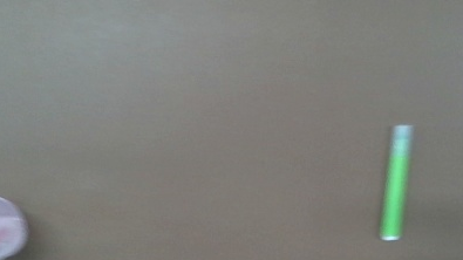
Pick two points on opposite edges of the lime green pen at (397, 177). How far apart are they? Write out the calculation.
Physical size ≈ 13.3 cm
Endpoints: (390, 241), (403, 124)
Size in pixels = √((403 − 390)² + (241 − 124)²) = 118 px
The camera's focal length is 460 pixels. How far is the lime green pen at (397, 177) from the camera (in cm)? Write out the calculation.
Depth = focal length × physical size / size in pixels = 460 × 13.3 / 118 = 51.8 cm
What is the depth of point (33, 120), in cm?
54.6
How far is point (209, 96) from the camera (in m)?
0.52
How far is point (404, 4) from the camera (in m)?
0.48
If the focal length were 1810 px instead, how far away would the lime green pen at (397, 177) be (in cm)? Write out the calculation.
Depth = focal length × physical size / size in pixels = 1810 × 13.3 / 118 = 204.0 cm
